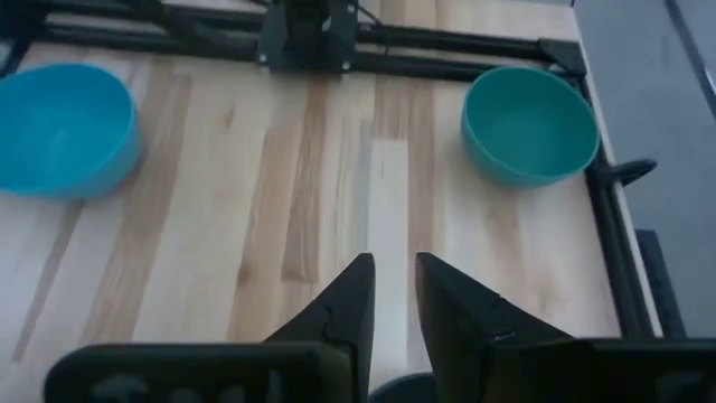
Q1. What's the fingertip-to-target distance if the target is the bright turquoise bowl at pixel (530, 132), in meters? Leave out the unit.
A1. 0.411

Q2. Is the turquoise-blue bowl at pixel (71, 139) at a distance of less than 0.8 meters from the tips of the gripper fingers?
A2. yes

